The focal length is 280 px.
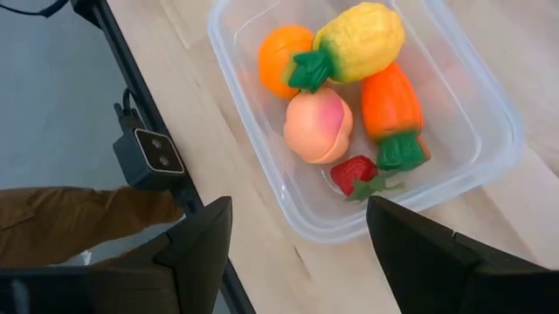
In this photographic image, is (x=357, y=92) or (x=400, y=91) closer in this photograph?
(x=400, y=91)

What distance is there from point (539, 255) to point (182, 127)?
0.303m

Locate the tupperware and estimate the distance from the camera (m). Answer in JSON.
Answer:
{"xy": [240, 99], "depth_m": 0.181}

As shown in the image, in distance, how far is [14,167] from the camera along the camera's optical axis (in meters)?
1.499

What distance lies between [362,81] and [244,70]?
4.65 inches

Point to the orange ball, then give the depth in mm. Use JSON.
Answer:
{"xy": [281, 53], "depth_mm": 207}

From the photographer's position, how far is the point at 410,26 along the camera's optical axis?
23.4cm

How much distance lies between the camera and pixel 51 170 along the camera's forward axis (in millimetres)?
1416

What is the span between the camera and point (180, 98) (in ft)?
0.950

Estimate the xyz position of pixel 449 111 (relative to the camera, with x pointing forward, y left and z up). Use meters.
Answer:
(0.216, -0.133, 0.037)

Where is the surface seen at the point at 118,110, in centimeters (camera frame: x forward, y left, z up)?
(25.8, 14.6, 4.4)

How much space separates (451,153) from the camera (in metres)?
0.212

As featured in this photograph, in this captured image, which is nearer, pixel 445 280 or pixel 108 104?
pixel 445 280

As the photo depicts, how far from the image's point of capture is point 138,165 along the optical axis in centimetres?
22.5

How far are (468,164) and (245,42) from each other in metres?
0.223

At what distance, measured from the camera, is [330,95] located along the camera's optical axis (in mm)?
202

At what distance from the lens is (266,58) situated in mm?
212

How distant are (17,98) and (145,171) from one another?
1.950m

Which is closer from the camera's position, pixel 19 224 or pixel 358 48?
pixel 358 48
